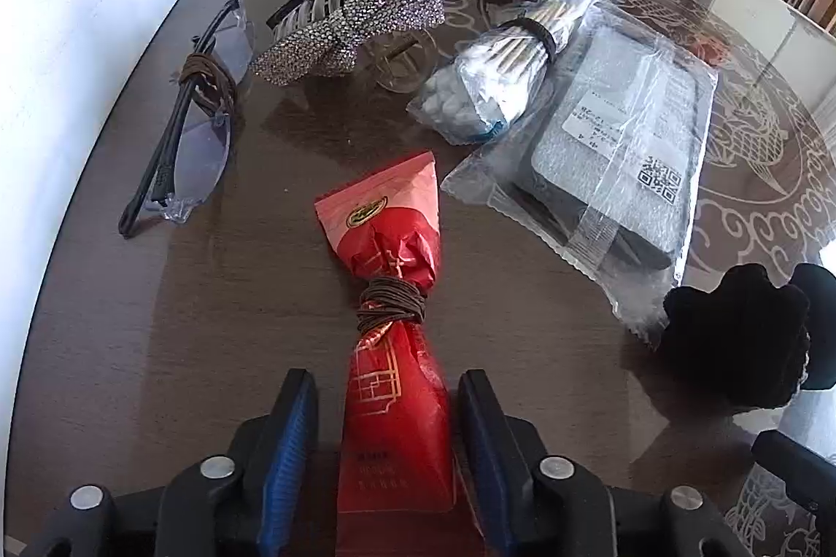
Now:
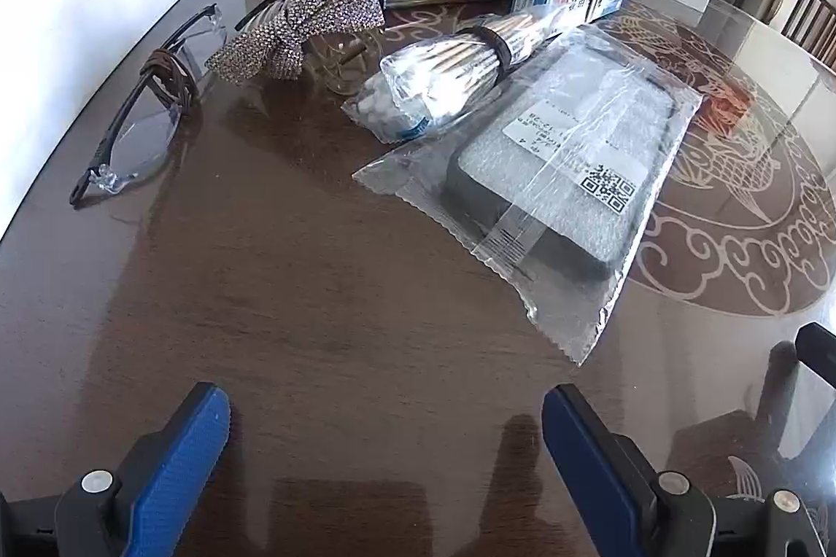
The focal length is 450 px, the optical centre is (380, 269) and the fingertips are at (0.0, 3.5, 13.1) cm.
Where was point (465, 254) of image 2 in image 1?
[554, 257]
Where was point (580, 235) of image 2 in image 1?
[645, 229]
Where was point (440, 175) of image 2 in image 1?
[517, 178]
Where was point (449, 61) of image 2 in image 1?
[509, 59]
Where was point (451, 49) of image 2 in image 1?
[507, 46]
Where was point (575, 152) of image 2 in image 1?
[631, 146]
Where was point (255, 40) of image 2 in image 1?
[309, 41]
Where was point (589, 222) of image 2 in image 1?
[650, 215]
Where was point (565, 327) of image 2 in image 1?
[642, 317]
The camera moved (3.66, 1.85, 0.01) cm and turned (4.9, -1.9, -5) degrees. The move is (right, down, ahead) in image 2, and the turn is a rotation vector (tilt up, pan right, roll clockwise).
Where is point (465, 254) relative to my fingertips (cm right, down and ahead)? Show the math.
Match in image 1: (554, 257)
Lens distortion: small
Without the rotation = (554, 257) rotated by (-4.9, 1.9, 5) degrees = (571, 312)
Shift in x = 571 - 465 = 106 px
Pixels from centre = 571 - 380 = 191 px
Depth = (focal length * move right - pixels from centre * move ahead) / shift = (450 * 3.66 - 191 * 0.01) / 106 = (1647 - 1.91) / 106 = 1645.09 / 106 = 15.5 cm
Right of the camera = (x - centre x) * depth / focal length = (465 - 380) * 15.5 / 450 = 2.9 cm
Down from the camera = (y - centre y) * depth / focal length = (254 - 269) * 15.5 / 450 = -0.5 cm
From the fingertips = (right, down, depth) - fingertips = (2.9, -0.5, 15.5) - (0.0, 3.5, 13.1) = (2.9, -4.0, 2.4) cm
If I closed now, would that point be between the fingertips? no
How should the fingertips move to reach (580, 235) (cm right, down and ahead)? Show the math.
Match in image 1: (645, 229)
Lens distortion: too large to triangulate
Depth ≈ 14.7 cm
Right of the camera ≈ 7.0 cm
Down from the camera ≈ -1.2 cm
From the fingertips = (right, down, depth) - fingertips = (7.0, -1.2, 14.7) - (0.0, 3.5, 13.1) = (7.0, -4.7, 1.6) cm
If I closed now, would that point be between the fingertips? no
